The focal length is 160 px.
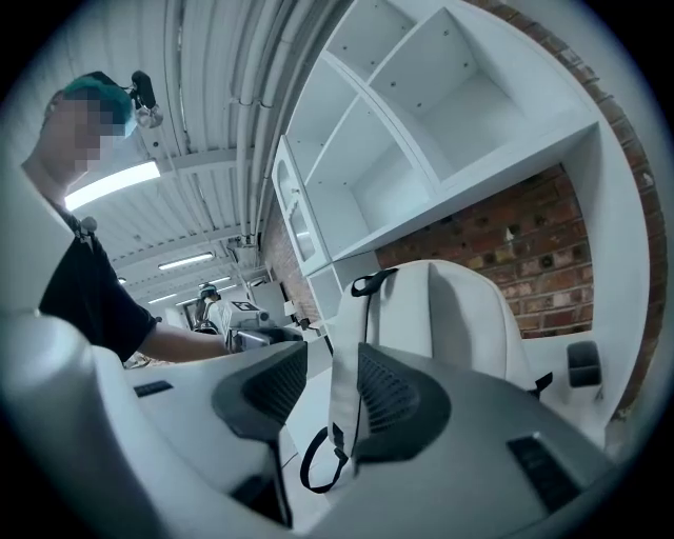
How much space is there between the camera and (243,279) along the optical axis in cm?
312.7

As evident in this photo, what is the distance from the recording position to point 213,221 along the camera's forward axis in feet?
8.26

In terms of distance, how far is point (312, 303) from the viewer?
178.2cm

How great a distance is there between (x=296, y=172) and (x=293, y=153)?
0.12 m

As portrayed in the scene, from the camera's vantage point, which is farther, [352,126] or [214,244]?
[214,244]

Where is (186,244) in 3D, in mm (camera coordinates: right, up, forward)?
(-2905, 424, 2442)

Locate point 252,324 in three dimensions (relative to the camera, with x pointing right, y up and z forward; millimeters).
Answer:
(-170, -120, 295)

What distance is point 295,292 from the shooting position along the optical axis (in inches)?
88.35

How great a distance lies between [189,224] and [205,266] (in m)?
1.25

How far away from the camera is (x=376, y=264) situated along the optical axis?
2.208 feet

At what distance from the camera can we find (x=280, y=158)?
679 millimetres

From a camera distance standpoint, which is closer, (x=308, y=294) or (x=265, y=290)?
(x=308, y=294)

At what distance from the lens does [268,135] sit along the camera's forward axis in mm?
1099

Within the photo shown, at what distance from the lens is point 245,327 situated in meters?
0.28

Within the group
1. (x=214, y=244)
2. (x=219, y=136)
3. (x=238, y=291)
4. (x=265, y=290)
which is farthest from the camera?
(x=238, y=291)

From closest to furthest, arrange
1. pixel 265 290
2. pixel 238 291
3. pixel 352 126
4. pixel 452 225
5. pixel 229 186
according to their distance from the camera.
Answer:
pixel 352 126 < pixel 452 225 < pixel 229 186 < pixel 265 290 < pixel 238 291

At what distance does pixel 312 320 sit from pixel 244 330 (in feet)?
5.87

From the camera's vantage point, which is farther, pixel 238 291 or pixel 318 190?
pixel 238 291

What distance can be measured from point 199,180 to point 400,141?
2446mm

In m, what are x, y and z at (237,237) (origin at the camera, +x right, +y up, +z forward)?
(-2.226, 0.661, 3.271)

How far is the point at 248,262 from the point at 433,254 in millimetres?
3857

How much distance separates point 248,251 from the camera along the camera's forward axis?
3440mm

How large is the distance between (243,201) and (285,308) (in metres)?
1.53
